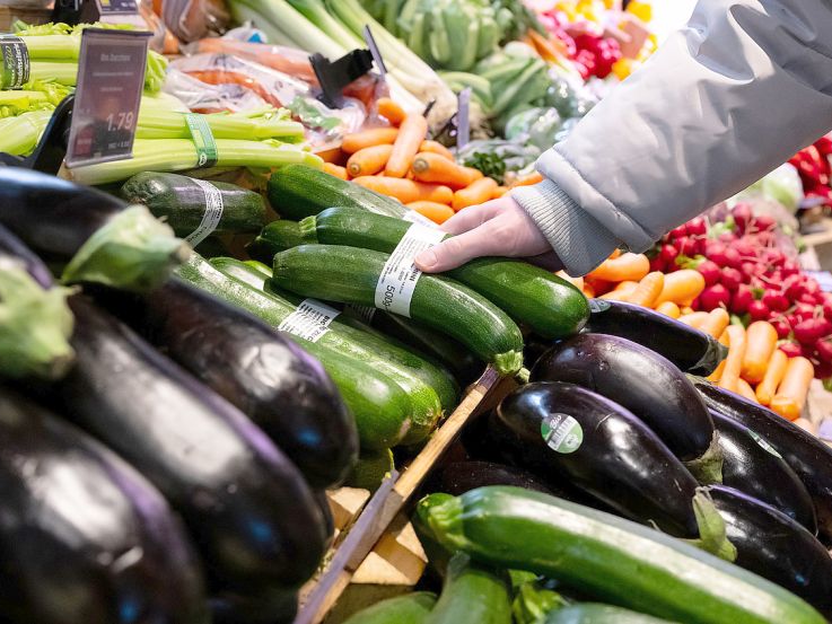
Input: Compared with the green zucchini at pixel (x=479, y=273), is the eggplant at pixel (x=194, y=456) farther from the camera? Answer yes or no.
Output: No
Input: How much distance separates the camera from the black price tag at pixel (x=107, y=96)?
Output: 65.3 cm
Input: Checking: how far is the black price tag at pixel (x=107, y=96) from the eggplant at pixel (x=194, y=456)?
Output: 37.5 cm
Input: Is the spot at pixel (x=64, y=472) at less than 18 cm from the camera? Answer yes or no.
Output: No
